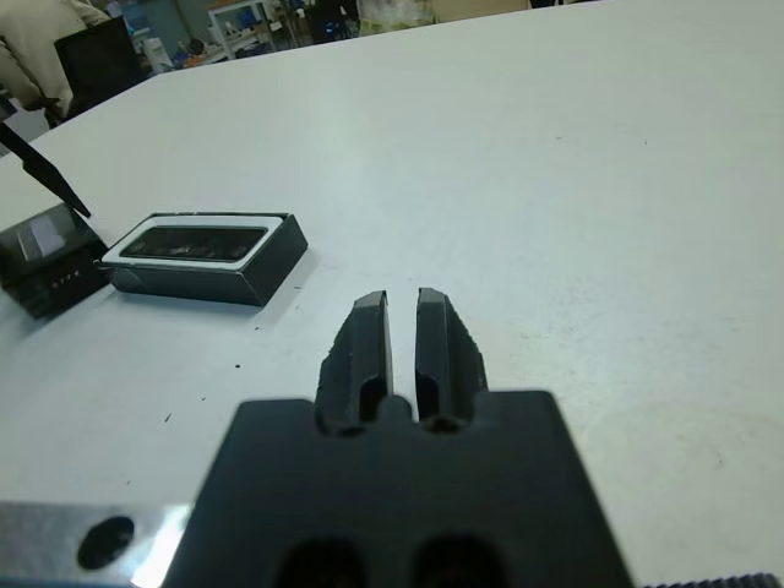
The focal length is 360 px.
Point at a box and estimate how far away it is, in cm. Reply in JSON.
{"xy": [200, 256], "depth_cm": 18.1}
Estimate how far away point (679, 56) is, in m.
0.287
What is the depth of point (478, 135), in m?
0.260
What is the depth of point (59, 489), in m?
0.128
